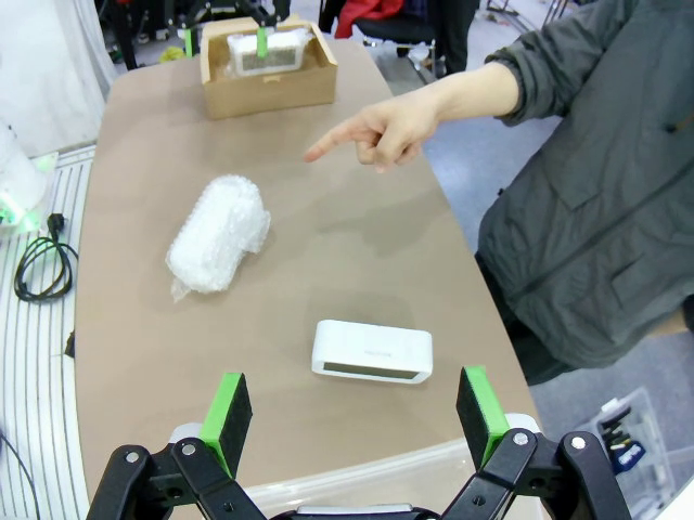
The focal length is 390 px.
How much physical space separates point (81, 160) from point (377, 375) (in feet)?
2.76

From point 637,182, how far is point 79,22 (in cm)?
217.3

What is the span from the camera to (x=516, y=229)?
608 mm

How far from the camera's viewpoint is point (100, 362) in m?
0.45

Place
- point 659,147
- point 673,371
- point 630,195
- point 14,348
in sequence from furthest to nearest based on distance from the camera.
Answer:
1. point 673,371
2. point 14,348
3. point 630,195
4. point 659,147

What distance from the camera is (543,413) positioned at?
1368mm

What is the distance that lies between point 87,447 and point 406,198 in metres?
0.59

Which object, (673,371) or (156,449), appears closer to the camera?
(156,449)

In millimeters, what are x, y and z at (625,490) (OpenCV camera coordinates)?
(1197, 961, 1203)

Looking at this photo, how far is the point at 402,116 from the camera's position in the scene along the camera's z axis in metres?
0.43

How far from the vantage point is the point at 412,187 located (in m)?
0.64

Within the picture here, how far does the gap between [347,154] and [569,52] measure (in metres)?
0.40

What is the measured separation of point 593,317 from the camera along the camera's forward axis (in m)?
0.52

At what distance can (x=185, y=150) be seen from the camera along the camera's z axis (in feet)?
2.08

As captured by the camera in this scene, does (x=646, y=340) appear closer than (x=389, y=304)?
No

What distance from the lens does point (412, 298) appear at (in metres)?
0.54

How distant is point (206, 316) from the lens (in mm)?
496

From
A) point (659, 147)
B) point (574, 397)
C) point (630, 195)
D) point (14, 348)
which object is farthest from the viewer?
point (574, 397)

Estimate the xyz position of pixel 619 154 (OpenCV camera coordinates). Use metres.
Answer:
(0.356, -0.149, 0.417)

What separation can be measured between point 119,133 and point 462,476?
2.650ft

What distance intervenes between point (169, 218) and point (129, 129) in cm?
25.8

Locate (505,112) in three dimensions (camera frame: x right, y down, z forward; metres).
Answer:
(0.227, -0.224, 0.507)
